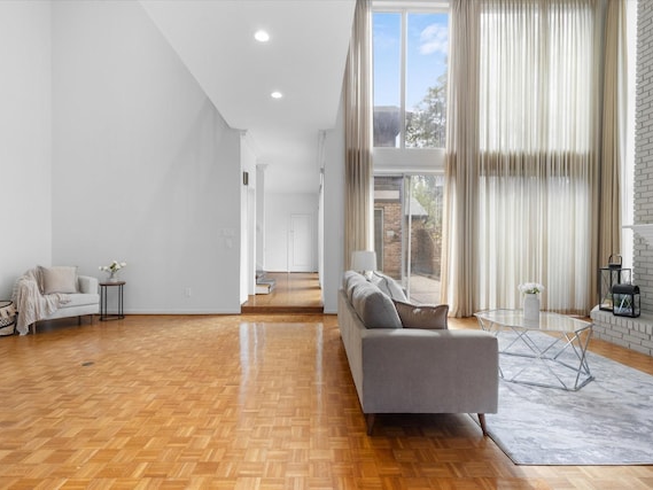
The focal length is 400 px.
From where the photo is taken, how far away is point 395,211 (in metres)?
6.77

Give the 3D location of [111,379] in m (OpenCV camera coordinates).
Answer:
(-1.87, 1.17, 3.39)

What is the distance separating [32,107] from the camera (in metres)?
5.89

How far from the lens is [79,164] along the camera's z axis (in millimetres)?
6295

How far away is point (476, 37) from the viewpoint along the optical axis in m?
6.57

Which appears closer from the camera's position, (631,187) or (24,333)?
(24,333)

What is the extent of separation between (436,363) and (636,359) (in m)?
3.14

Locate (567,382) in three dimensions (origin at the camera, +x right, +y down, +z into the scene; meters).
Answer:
(2.02, 1.16, 3.45)

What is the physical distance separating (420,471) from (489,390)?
0.71 meters

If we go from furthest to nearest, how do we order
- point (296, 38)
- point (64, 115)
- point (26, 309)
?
point (64, 115) > point (26, 309) > point (296, 38)

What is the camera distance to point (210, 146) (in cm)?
639

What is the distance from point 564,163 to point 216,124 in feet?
18.6

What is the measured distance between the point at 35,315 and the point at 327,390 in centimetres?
425

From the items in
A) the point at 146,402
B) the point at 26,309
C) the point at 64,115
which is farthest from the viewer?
the point at 64,115

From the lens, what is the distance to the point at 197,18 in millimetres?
3302

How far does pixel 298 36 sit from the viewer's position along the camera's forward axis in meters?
3.62

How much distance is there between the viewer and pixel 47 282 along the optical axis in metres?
5.50

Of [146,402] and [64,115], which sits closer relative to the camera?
[146,402]

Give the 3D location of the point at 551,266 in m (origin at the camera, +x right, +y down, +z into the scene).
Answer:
(3.67, 0.36, 6.69)

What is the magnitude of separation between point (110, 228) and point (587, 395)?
21.3 feet

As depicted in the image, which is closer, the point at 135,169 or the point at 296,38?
the point at 296,38

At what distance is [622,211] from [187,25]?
21.9 ft

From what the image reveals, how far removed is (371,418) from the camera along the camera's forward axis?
2467 millimetres
